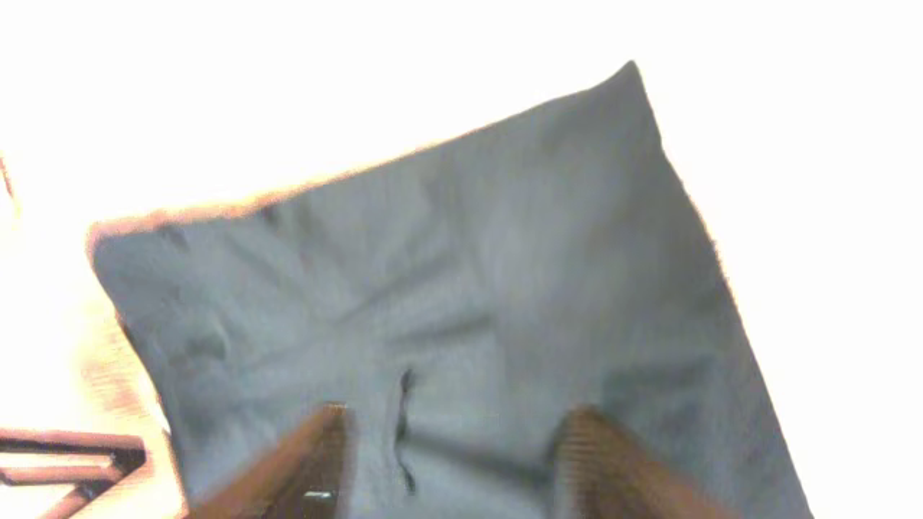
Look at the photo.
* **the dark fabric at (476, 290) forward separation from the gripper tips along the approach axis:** 0.14 meters
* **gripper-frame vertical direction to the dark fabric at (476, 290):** down
